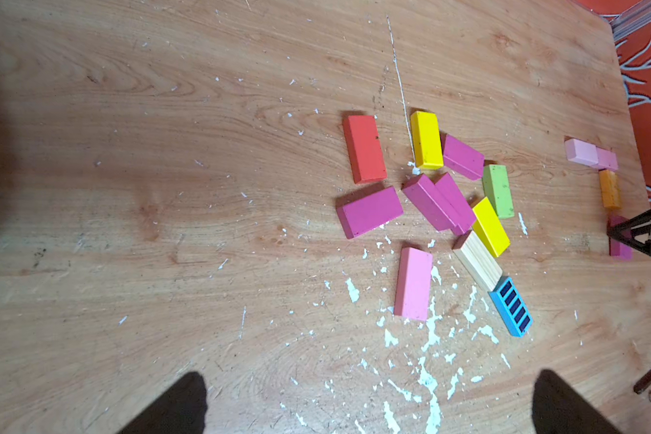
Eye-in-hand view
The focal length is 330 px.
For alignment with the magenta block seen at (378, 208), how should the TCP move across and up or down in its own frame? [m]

Shift 0.009 m to the right and 0.054 m down.

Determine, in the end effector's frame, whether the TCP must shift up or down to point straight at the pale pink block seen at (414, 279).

Move down.

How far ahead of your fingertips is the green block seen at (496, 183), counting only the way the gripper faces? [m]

Approx. 0.295 m.

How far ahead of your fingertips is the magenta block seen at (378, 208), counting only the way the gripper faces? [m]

Approx. 0.206 m.

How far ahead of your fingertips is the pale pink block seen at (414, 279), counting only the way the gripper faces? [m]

Approx. 0.181 m.

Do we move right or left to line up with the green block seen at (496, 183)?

Right, I think.

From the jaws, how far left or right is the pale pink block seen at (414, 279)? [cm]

Should be 4.3 cm to the right.

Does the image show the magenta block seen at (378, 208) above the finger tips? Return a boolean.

True.

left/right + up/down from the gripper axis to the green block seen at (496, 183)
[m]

To line the gripper up with the green block seen at (496, 183) in its own frame, it should move 0.151 m to the right and 0.070 m down.

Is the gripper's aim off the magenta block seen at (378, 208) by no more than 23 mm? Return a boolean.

False

